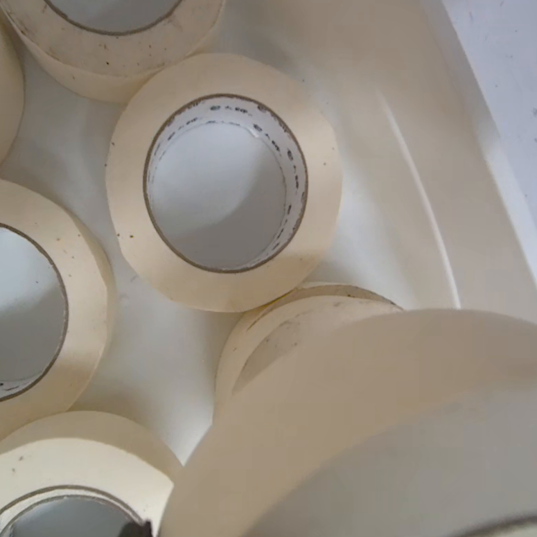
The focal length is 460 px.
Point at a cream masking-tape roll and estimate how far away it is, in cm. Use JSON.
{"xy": [222, 172], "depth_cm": 25.7}
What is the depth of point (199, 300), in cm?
22.5
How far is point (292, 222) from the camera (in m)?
0.238
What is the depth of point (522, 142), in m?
0.276
